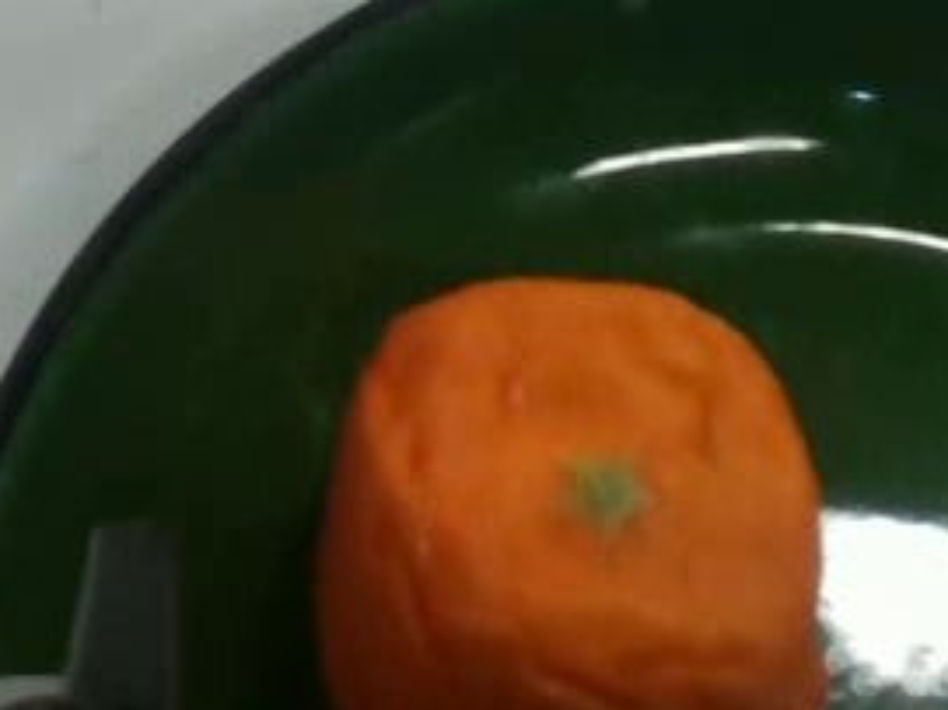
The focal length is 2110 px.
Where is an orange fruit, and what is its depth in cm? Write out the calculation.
Pixel: (575, 554)
Opposite edges: (316, 561), (823, 561)
Size in the image = 823 - 316 = 507 px
Real size ≈ 5.6 cm
Distance = focal length · real size / size in the image = 2110 · 5.6 / 507 = 23.3 cm
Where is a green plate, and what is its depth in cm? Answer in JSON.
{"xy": [232, 264], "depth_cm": 26.3}
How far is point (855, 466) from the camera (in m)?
0.274
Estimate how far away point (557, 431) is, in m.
0.230
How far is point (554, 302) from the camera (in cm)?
23.8
